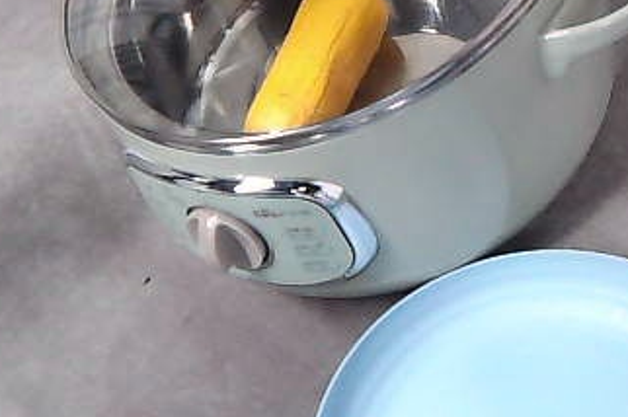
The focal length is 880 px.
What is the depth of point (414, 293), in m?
0.416
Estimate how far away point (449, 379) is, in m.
0.414
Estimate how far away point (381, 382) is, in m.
0.417
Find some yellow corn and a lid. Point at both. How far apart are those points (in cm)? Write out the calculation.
Yellow corn: pixel (334, 39), depth ≈ 42.5 cm
Lid: pixel (172, 39), depth ≈ 46.3 cm
Difference across the image ≈ 8.6 cm
Depth difference = 46.3 - 42.5 = 3.8 cm
Total distance = √(difference across the image² + depth difference²) = √(8.6² + 3.8²) = 9.4 cm
